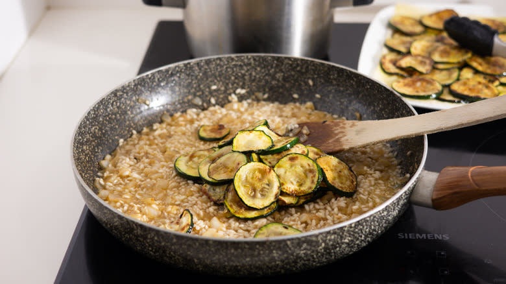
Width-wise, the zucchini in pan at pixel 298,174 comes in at 37 millimeters.
